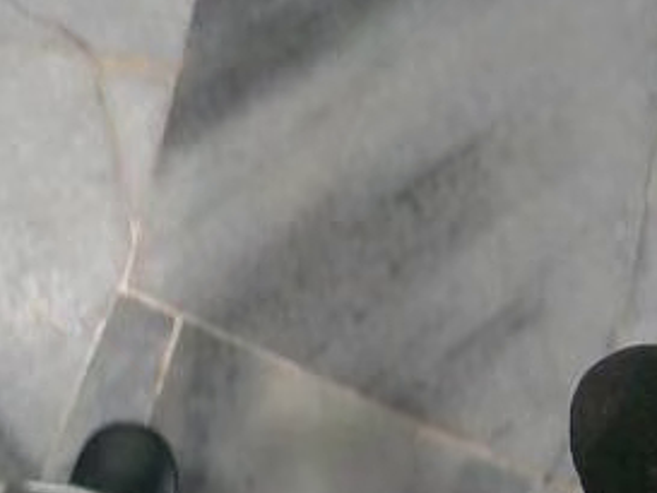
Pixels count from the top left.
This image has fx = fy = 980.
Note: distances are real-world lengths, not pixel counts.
1. How much is the distance from the spot at pixel (588, 232) to the spot at pixel (78, 347)? Reply in plain English.
Just about 34.4 cm.
2. Depth reading at the spot at pixel (588, 232)? Reply in plain English.
It's about 68.1 cm away.
3. please estimate depth for the spot at pixel (309, 220)
Reply in plain English.
The depth is 64.8 cm.
4. Can you tell how far the spot at pixel (410, 164) is from the camera? Reply in plain English.
Somewhere near 66.3 cm.
5. what is distance of the spot at pixel (78, 347) to the camera
Reply in plain English.
61.6 cm, roughly.
6. Give an estimate of the distance between the spot at pixel (309, 455) and the spot at pixel (309, 220). Reply in plain English.
Just about 15.4 cm.
